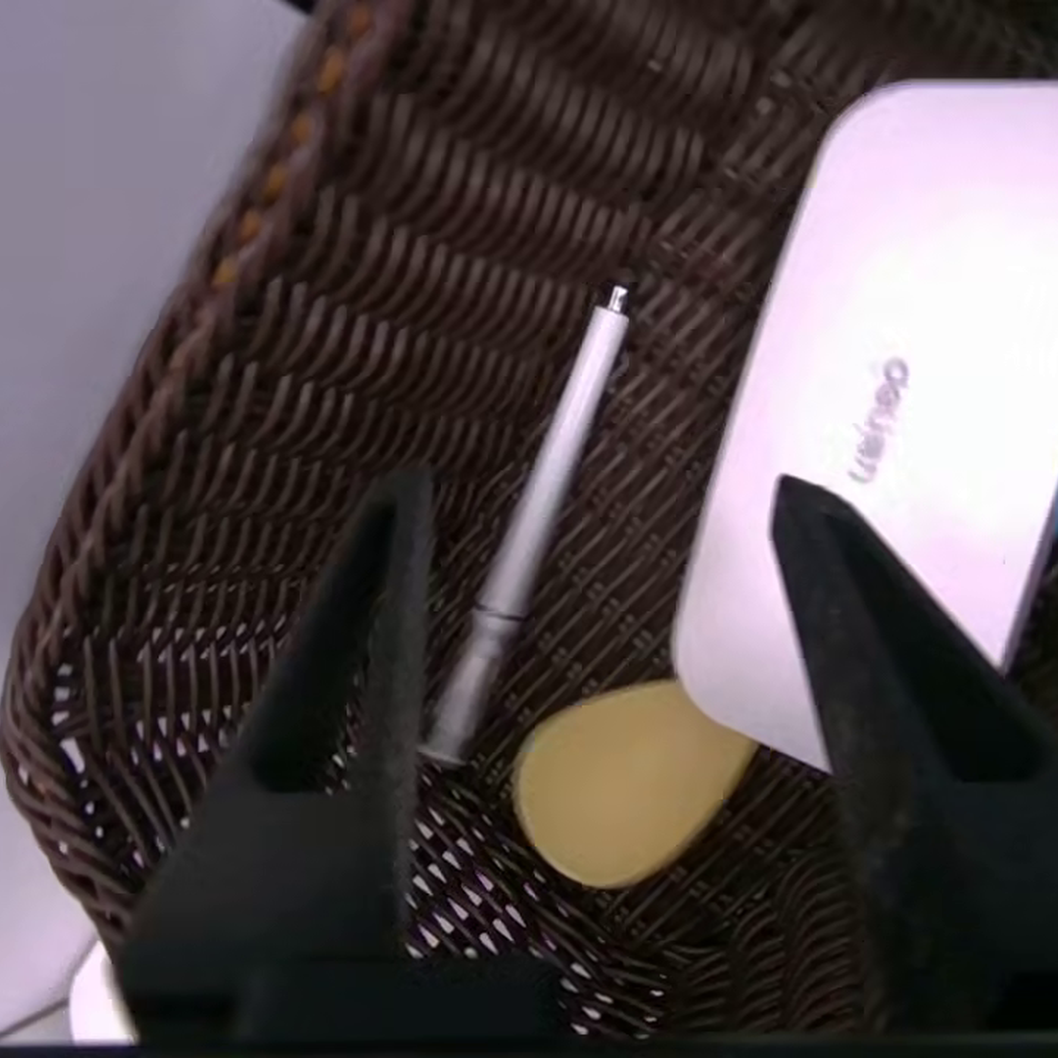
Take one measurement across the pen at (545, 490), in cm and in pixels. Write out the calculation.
Physical span: about 13.9 cm
Edge pixels: (439, 763), (624, 289)
Apparent span = sqrt((624 - 439)^2 + (763 - 289)^2) = 509 px
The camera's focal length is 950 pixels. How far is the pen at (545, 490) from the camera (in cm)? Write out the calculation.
Depth = focal length * physical span / apparent span = 950 * 13.9 / 509 = 25.9 cm
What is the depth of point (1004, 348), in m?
0.160
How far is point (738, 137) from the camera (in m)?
0.225
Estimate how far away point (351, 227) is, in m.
0.184
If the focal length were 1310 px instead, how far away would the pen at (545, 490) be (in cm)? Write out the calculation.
Depth = focal length * physical span / apparent span = 1310 * 13.9 / 509 = 35.8 cm
